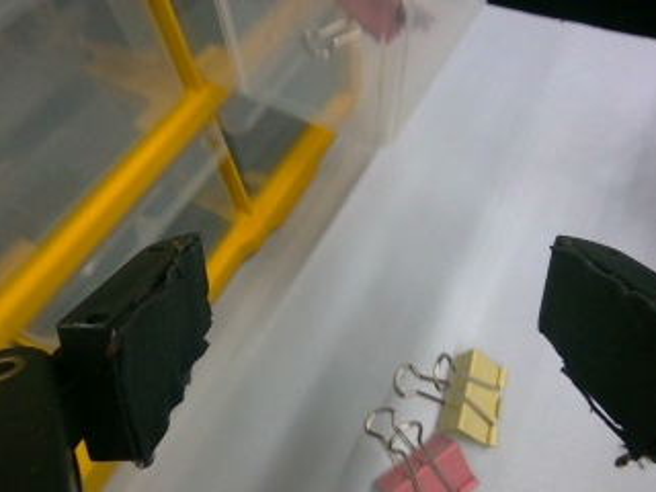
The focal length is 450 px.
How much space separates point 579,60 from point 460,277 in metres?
0.23

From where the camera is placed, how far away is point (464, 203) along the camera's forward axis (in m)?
0.30

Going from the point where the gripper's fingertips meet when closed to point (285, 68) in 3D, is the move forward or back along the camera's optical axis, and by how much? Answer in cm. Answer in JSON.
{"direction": "forward", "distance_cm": 5.3}

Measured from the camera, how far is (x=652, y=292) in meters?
0.07

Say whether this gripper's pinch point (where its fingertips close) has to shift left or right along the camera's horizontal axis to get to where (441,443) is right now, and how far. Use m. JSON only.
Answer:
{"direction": "right", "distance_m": 0.043}

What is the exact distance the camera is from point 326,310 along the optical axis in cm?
26.7

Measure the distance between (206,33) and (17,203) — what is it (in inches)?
3.67

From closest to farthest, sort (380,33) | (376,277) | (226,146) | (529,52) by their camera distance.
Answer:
(380,33)
(226,146)
(376,277)
(529,52)

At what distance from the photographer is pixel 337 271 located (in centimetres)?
27.9

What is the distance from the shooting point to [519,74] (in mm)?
355

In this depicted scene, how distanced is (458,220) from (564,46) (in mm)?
203

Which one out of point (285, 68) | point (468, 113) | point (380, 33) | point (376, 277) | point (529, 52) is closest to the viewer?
point (380, 33)

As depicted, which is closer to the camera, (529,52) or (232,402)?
(232,402)

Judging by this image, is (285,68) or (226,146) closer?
(285,68)

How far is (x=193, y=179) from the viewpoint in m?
0.20

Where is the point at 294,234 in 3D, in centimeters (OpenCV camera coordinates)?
(-2.2, -0.7, 29.5)

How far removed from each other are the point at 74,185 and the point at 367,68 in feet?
0.37

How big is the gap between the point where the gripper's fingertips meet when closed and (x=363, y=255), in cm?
17.1

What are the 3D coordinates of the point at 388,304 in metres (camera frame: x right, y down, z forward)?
(0.036, 0.035, 0.266)

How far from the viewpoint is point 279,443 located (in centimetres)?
23.2

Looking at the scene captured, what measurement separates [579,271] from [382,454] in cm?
17.5

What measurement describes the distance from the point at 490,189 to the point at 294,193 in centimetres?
13.4

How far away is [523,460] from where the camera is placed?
22.0 cm

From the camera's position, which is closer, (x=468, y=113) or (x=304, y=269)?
(x=304, y=269)

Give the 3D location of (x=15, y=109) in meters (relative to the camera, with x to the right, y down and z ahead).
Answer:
(-0.094, -0.041, 0.135)

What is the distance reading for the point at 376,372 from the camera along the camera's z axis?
247 mm

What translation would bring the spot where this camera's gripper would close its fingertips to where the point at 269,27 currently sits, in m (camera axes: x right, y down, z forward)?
(-0.032, -0.085, 0.044)
